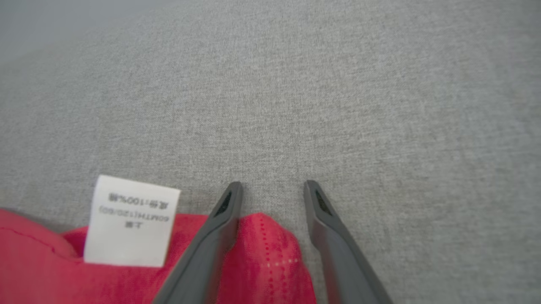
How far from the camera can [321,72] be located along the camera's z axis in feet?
0.380

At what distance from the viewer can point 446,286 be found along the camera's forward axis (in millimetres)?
68

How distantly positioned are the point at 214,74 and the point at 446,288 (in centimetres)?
14.9

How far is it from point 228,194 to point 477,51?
5.79 inches

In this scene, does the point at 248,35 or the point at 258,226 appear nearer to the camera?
the point at 258,226

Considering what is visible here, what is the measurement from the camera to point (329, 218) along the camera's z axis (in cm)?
7.5

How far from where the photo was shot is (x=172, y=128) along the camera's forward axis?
0.390 feet

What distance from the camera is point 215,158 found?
10.5 cm

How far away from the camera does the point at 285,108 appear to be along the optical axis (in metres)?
0.109

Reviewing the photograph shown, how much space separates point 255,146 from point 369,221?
0.194 feet

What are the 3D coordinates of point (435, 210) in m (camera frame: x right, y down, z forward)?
(0.064, 0.023, 0.078)

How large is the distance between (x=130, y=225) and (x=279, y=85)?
0.094 m

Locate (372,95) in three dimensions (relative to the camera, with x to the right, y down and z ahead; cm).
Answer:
(5.2, -2.8, 10.4)

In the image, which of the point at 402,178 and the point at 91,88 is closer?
the point at 402,178

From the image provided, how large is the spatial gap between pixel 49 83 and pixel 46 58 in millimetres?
59

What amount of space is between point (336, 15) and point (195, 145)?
4.87 inches

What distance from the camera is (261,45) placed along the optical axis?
0.136 meters

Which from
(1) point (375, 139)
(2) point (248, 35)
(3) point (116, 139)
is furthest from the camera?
(2) point (248, 35)

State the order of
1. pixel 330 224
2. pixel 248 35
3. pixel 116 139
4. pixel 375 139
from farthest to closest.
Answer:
pixel 248 35 → pixel 116 139 → pixel 375 139 → pixel 330 224

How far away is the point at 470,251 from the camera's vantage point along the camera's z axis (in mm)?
71

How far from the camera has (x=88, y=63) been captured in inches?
6.82

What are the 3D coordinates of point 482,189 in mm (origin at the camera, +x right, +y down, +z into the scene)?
(83, 15, 78)

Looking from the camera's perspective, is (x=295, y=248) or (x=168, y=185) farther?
(x=168, y=185)
